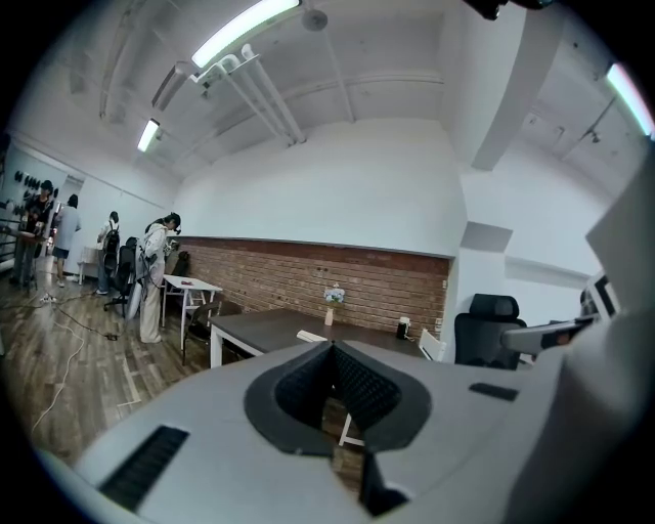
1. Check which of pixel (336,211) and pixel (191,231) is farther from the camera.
pixel (191,231)
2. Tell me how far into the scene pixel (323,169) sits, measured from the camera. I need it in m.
1.49
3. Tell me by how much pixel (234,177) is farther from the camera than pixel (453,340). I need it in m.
1.21
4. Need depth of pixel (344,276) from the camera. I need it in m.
1.37
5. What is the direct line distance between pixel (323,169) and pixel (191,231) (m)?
2.55
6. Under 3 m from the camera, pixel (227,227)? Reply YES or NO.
YES
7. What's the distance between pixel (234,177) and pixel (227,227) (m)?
0.90
